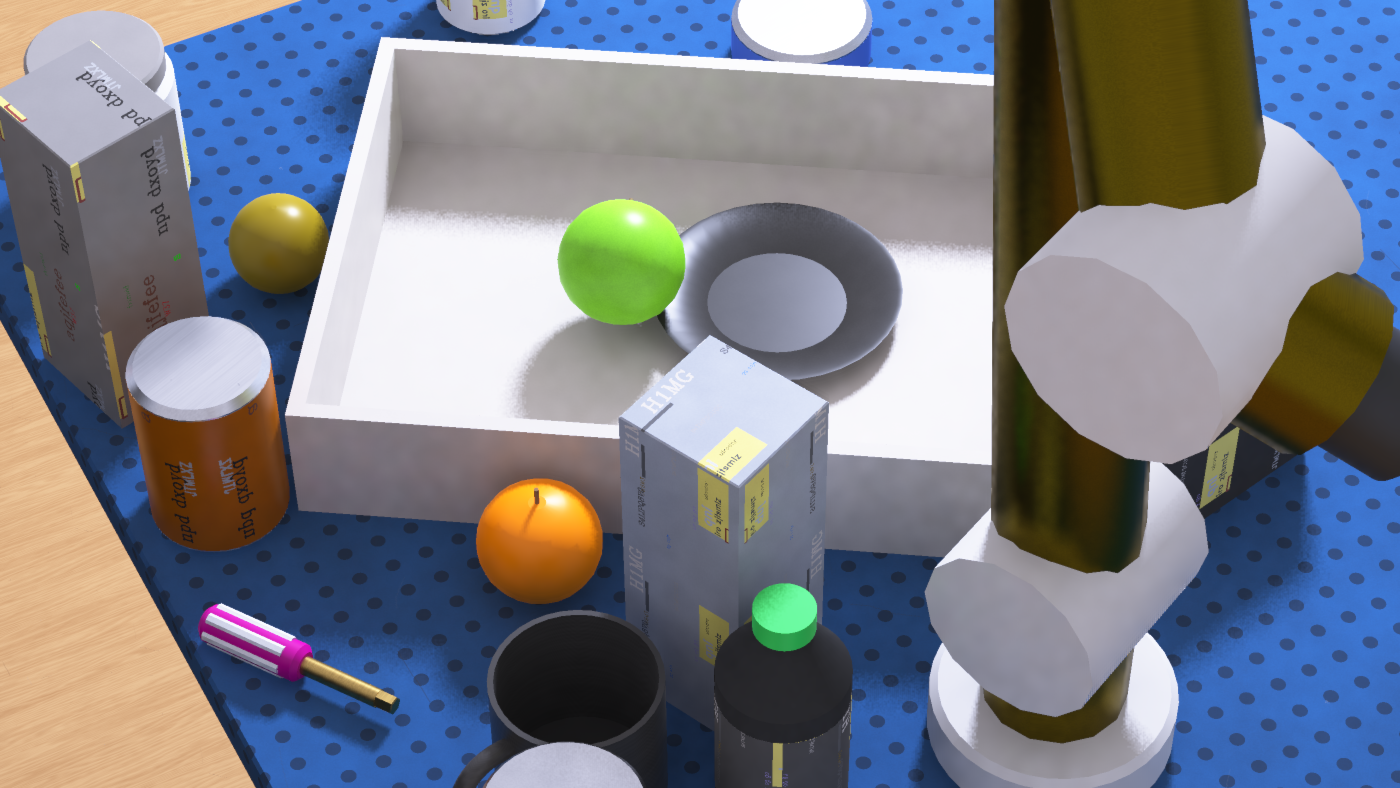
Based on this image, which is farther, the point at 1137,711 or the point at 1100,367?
the point at 1137,711

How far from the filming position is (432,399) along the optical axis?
181.6 centimetres

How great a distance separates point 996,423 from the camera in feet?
4.898

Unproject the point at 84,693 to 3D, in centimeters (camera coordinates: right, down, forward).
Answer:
(-52.4, 25.5, 281.1)

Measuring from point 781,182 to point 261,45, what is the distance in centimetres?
34.1

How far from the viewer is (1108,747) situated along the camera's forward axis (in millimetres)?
1610

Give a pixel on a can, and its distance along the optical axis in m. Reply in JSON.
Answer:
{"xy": [209, 433], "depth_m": 1.674}

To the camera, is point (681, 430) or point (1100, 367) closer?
point (1100, 367)

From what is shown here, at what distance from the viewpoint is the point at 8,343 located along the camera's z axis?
3.095 m

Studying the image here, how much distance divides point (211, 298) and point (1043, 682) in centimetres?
57.8

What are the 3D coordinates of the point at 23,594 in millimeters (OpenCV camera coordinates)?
(-591, 175, 2886)

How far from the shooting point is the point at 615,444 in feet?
5.582

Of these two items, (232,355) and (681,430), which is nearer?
(681,430)

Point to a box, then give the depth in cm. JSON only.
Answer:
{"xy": [98, 216], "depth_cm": 169.9}

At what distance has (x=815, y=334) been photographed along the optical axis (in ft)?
6.046

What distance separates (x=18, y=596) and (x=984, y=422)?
132.7 cm

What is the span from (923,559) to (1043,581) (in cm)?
23.1

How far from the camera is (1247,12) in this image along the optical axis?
1.215m

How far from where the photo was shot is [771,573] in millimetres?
1588
